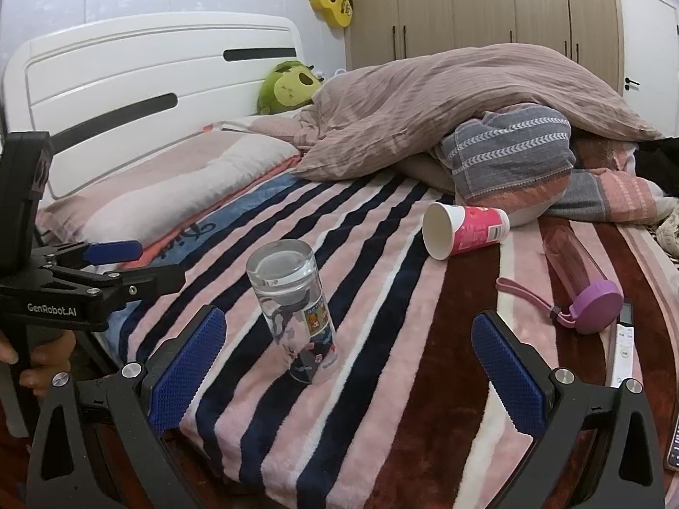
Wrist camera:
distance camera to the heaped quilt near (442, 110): 56.1 cm.
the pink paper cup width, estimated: 6.8 cm.
